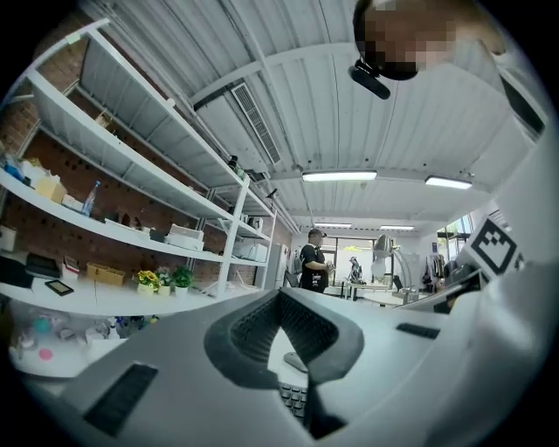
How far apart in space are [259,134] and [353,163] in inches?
69.75

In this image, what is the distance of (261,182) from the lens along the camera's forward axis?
270.3cm

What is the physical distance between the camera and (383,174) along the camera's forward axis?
2.077 meters

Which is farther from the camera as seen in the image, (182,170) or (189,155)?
(182,170)

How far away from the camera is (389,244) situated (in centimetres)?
33.8

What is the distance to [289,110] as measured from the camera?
1.469 metres

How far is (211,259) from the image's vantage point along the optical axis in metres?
1.071

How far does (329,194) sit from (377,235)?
403.6 centimetres

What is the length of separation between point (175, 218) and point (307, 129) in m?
2.164

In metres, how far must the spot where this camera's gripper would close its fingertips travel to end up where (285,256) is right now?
3.406

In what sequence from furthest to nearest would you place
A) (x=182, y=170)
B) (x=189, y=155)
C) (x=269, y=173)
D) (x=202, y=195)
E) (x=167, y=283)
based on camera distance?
(x=269, y=173) → (x=202, y=195) → (x=182, y=170) → (x=189, y=155) → (x=167, y=283)

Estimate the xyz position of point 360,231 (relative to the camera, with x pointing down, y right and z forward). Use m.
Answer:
(0.326, 3.758, 5.691)

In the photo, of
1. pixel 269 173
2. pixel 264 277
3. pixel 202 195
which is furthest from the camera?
pixel 269 173

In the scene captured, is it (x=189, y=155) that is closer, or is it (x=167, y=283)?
(x=167, y=283)

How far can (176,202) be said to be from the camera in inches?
43.68

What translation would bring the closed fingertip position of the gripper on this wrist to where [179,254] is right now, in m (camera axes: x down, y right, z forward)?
(0.155, -0.721, 0.674)

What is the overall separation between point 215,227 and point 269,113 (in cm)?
186.8

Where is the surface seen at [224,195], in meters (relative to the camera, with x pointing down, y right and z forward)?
(-0.445, -0.845, 1.848)

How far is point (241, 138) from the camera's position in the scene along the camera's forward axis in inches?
64.80

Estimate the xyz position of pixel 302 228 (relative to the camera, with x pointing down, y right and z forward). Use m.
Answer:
(0.168, 1.072, 6.414)

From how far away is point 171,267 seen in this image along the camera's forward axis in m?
1.231

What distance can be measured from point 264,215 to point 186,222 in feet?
4.346

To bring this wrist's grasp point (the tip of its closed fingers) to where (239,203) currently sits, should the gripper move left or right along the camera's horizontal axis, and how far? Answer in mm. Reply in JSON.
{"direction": "left", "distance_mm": 470}

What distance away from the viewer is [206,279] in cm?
175.2

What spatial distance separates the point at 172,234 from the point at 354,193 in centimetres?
369.8

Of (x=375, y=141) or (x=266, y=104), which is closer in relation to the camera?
(x=266, y=104)

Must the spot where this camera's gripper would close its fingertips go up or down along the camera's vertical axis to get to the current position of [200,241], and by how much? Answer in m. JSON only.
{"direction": "down", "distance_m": 0.080}
